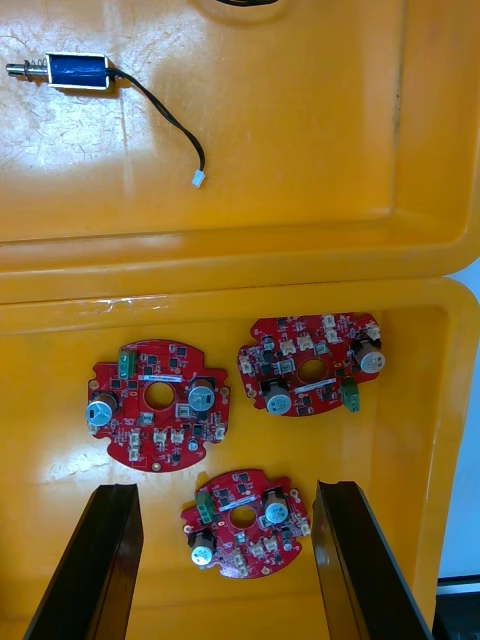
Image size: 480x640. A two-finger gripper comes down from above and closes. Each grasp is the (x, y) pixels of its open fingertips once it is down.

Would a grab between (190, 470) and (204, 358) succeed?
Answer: Yes

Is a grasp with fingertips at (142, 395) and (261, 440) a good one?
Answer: No

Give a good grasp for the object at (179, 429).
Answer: [[184, 351], [198, 467]]

